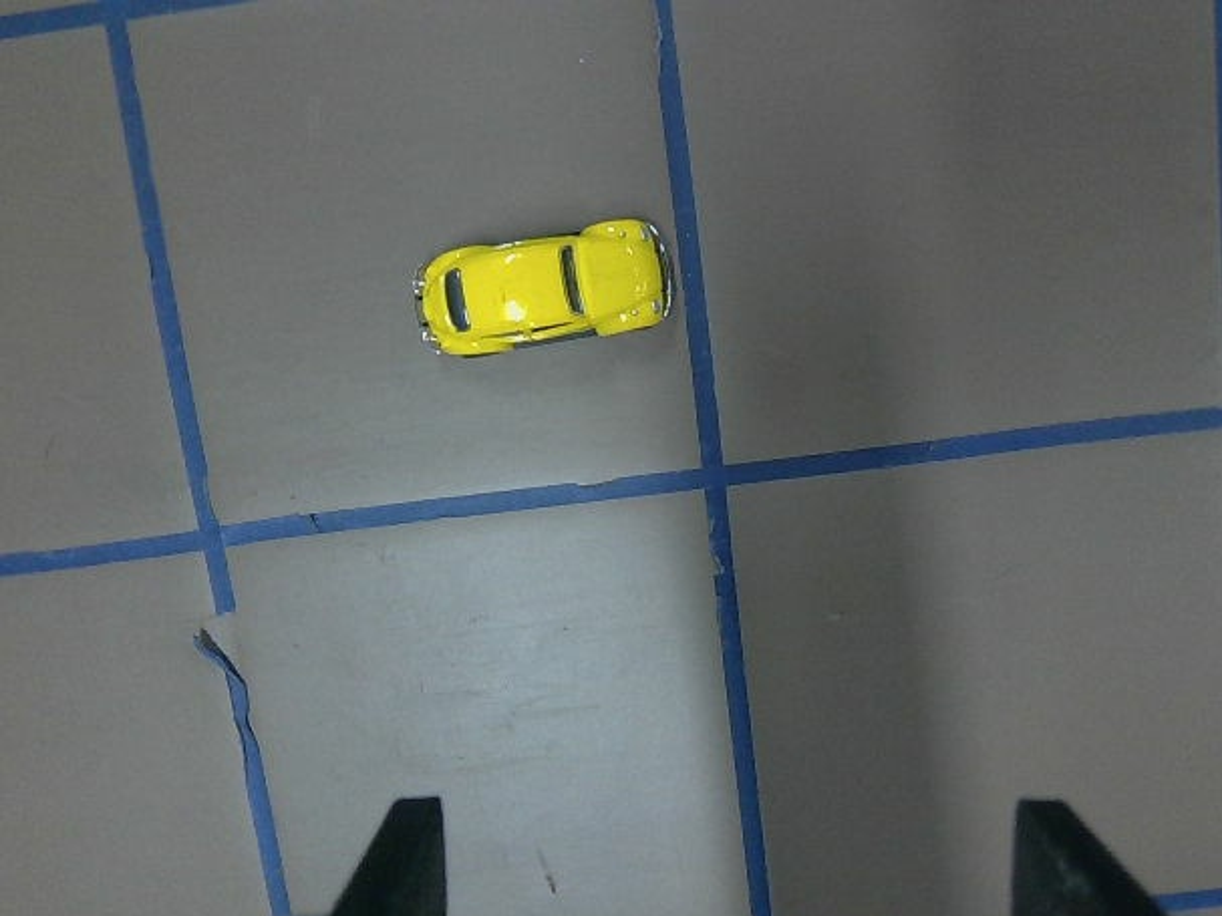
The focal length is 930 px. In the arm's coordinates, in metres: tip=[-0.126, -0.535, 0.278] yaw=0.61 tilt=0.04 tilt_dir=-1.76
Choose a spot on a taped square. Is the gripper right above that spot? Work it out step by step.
Taped square: at (484, 705)
Where the gripper would land: (694, 526)
Offset right in the picture ≈ -0.103 m
Offset up in the picture ≈ -0.089 m
Picture right, in the arm's axes = (cos(yaw), sin(yaw)) = (cos(0.61), sin(0.61)) = (0.820, 0.573)
Picture up, in the arm's axes = (-sin(yaw), cos(yaw)) = (-0.573, 0.820)
Move = offset right × picture right + offset up × picture up = -0.103 × (0.820, 0.573) + (-0.089) × (-0.573, 0.820) = (-0.033, -0.132) m
Target = tip + move = (-0.126, -0.535) + (-0.033, -0.132) = (-0.159, -0.667) m
Distance to move = √((-0.033)² + (-0.132)²) = 0.136 m
Lined up (within 0.02 m)? 0.136 ≥ 0.02, so no
